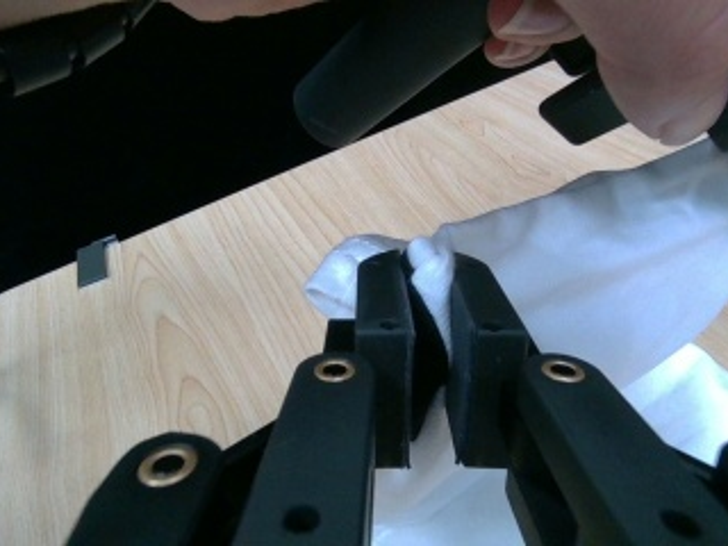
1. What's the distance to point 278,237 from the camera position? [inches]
Somewhere near 14.1in.
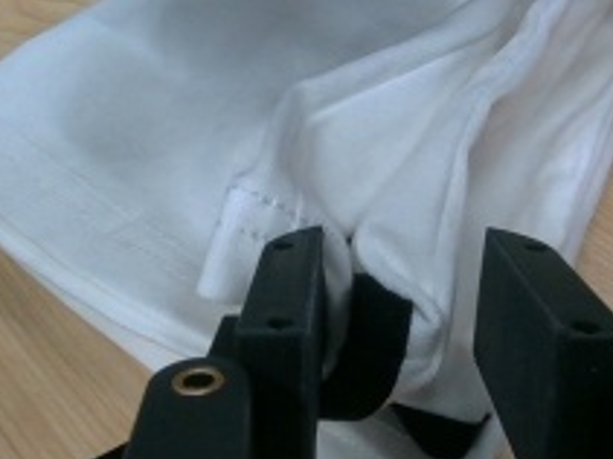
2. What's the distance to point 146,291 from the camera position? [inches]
Somewhere near 5.8in.
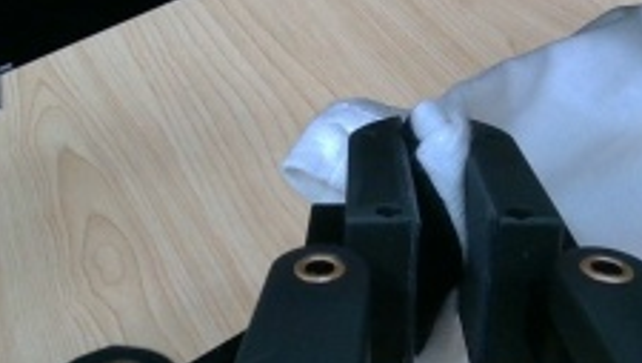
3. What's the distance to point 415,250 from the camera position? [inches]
Somewhere near 3.0in.
